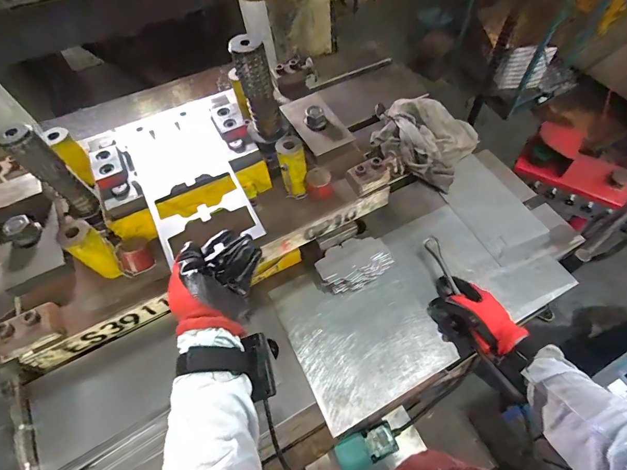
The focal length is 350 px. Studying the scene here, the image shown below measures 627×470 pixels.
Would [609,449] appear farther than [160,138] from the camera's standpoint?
No

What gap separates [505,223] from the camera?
675 mm

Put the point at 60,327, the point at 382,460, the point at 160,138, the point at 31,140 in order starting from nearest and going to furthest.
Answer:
1. the point at 31,140
2. the point at 60,327
3. the point at 160,138
4. the point at 382,460

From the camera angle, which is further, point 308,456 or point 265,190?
point 308,456

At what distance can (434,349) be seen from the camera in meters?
0.568

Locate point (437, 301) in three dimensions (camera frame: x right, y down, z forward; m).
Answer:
(0.218, 0.116, 0.596)

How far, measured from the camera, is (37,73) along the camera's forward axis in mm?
1603

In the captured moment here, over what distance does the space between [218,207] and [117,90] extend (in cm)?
206.6

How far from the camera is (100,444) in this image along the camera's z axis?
495mm

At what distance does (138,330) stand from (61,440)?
0.495ft

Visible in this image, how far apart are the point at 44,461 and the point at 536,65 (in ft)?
7.868

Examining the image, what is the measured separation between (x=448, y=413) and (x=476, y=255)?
880 mm

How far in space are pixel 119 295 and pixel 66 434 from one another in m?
0.181

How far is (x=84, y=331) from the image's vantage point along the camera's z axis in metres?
0.519

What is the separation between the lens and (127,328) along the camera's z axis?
1.793ft

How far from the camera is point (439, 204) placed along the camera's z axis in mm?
727

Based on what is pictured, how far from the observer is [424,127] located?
0.780m

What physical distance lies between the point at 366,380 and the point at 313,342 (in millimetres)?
104

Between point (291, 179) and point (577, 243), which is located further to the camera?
point (577, 243)

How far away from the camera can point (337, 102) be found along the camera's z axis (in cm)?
105.4

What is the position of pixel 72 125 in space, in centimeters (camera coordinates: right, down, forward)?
(-81.8, -37.7, 130.0)

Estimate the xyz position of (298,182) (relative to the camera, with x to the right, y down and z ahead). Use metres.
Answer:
(-0.021, -0.084, 0.568)

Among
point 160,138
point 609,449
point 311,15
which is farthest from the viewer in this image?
point 311,15
